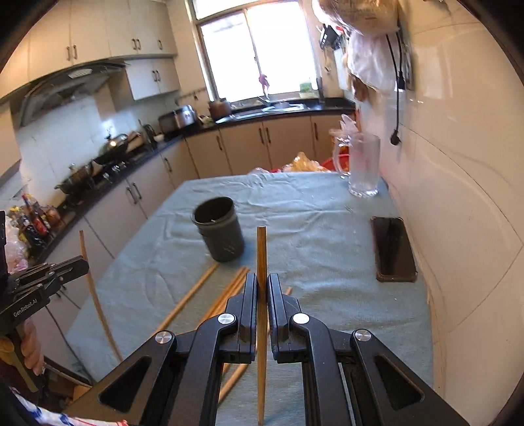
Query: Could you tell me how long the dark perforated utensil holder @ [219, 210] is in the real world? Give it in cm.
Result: Measured along its longest side, the dark perforated utensil holder @ [219, 210] is about 12 cm.
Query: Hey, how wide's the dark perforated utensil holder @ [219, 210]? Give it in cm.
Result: To grasp the dark perforated utensil holder @ [219, 210], the gripper must open about 7 cm.
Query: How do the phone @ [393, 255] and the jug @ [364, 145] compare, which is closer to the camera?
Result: The nearer to the camera, of the phone @ [393, 255] and the jug @ [364, 145], is the phone.
